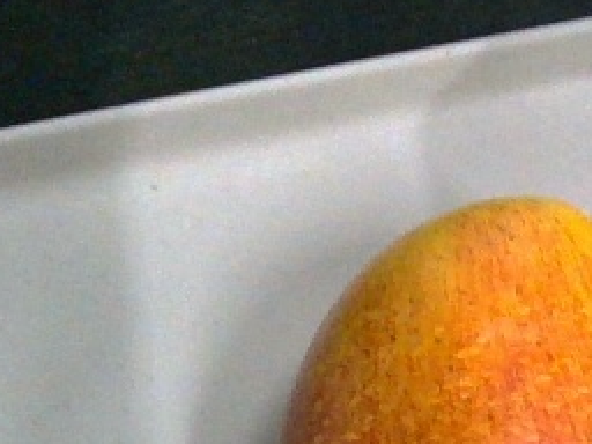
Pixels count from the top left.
1. I need to know which is nearer the camera, the spot at (x=465, y=426) or the spot at (x=500, y=156).
the spot at (x=465, y=426)
2. What's the depth of the spot at (x=10, y=364) in this frame? Measure in inches. No need to be exact.
7 inches
3. As seen in the photo, which lies farther from the camera: the spot at (x=489, y=98) or the spot at (x=505, y=220)?
the spot at (x=489, y=98)
